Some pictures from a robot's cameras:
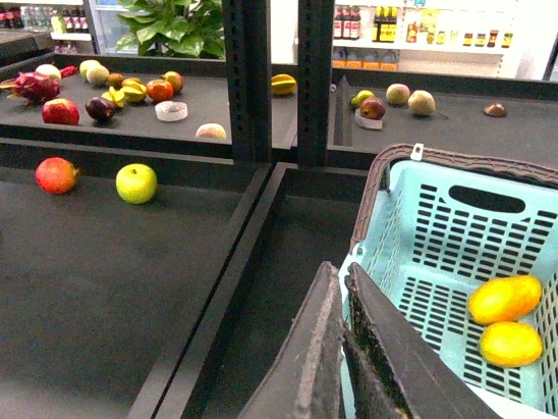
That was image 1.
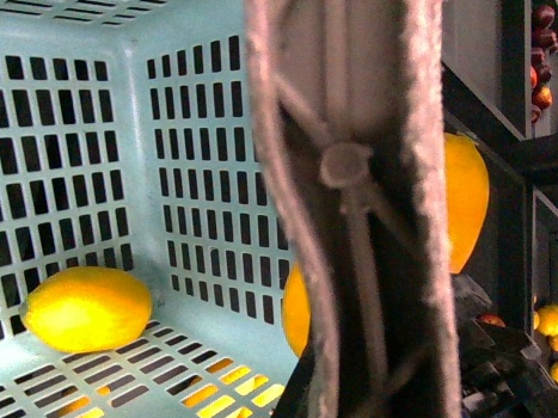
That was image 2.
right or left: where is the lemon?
left

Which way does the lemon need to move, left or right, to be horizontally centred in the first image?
left

